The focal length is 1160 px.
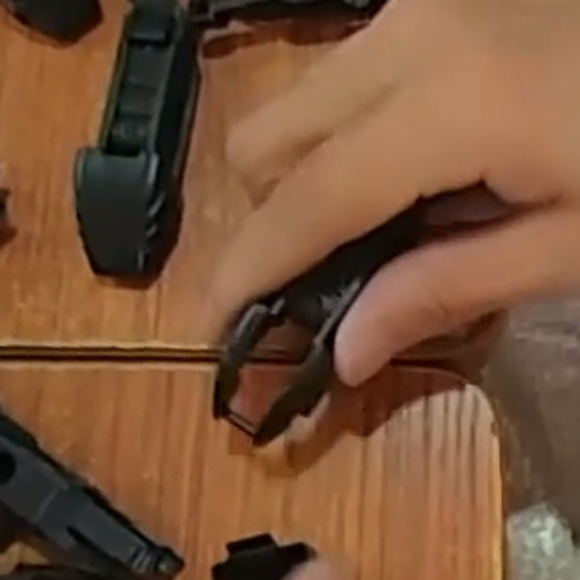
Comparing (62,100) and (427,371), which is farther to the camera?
(62,100)

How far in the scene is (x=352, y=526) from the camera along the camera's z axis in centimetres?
24.1

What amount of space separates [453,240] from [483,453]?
5.0 cm

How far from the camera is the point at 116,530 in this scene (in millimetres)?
231

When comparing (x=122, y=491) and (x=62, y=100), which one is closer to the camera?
(x=122, y=491)

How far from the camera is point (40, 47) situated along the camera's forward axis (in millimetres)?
284

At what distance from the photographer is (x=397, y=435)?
9.62 inches

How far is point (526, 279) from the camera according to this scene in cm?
21.8

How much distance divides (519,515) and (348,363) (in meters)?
0.105

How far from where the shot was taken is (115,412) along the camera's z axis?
0.258m

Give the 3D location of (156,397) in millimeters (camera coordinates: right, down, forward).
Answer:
(-28, 23, 256)

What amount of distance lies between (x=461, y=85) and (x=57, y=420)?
0.119 m

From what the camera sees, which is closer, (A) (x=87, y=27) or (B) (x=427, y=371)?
(B) (x=427, y=371)

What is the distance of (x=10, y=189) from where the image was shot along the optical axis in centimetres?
27.5

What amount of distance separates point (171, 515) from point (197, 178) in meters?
0.076

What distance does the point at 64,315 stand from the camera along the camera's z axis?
10.38 inches

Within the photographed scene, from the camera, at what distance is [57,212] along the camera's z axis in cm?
27.0

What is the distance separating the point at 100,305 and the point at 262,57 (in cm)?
6.9

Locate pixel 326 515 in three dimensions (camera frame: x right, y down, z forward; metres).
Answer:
(0.008, 0.047, 0.243)

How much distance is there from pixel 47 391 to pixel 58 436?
0.034ft

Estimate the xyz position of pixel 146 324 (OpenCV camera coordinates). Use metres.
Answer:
(-0.031, 0.008, 0.260)
